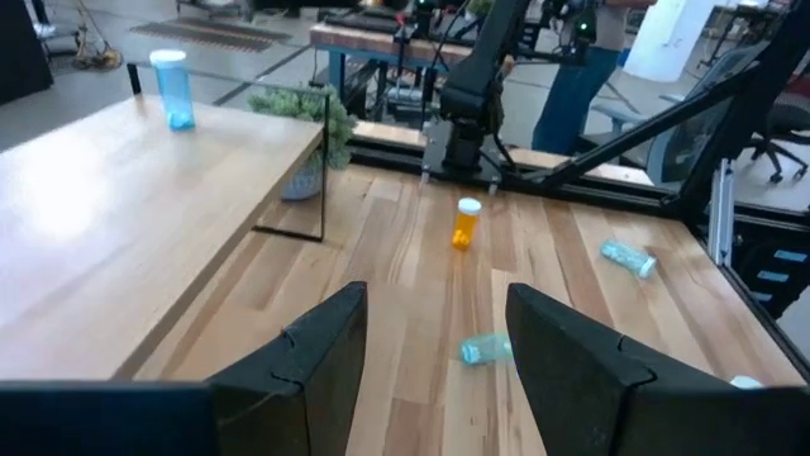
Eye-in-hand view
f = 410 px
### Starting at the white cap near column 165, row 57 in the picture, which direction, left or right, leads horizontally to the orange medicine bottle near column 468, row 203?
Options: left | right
right

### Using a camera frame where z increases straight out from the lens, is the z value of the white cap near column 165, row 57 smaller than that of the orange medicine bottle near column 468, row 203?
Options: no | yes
yes

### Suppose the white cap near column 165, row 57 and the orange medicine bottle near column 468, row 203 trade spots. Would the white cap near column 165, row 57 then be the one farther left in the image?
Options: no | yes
no

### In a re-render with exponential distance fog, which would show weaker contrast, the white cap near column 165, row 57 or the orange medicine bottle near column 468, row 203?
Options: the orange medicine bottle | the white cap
the orange medicine bottle

